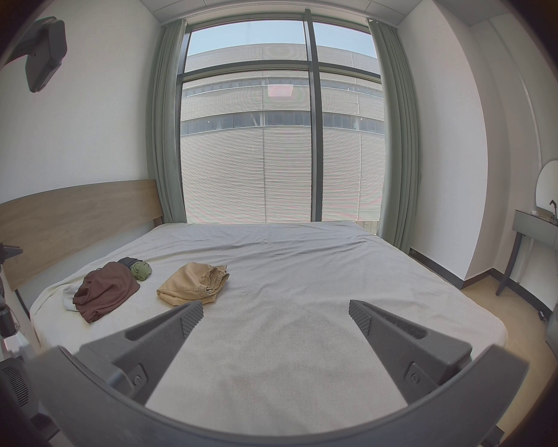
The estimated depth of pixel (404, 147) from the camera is 1.2m.
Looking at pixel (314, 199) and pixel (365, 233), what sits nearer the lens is pixel (365, 233).
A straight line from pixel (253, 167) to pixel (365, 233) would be 1.2m long.
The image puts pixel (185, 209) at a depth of 1.5m.
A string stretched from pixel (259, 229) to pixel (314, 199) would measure 0.6m.
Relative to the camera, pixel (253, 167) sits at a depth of 1.5m.
